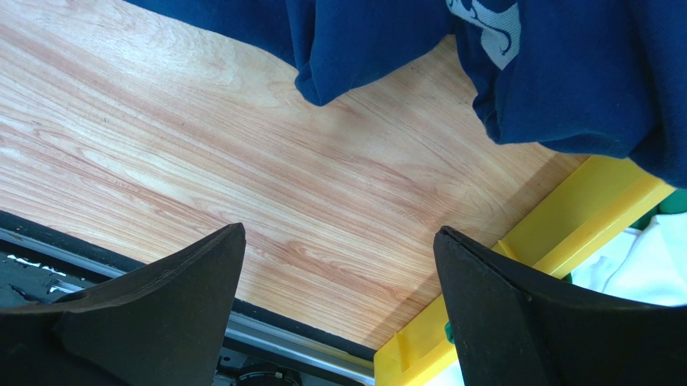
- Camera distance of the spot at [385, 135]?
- 22 cm.
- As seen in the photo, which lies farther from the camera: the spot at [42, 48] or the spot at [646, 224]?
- The spot at [646, 224].
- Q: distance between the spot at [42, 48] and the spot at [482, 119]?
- 25 cm.
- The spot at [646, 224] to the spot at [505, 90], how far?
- 17 cm.
